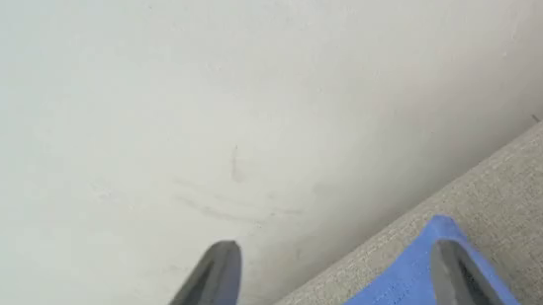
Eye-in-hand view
Prompt: Depth reading at the spot at pixel (x=139, y=115)?
Response: Maybe 27.5 cm.

Prompt: Estimate the camera's range to the spot at pixel (x=360, y=83).
Response: Maybe 28.3 cm.

Prompt: How far from the camera would you say the spot at pixel (x=24, y=109) is?
Response: Roughly 25.8 cm from the viewpoint.

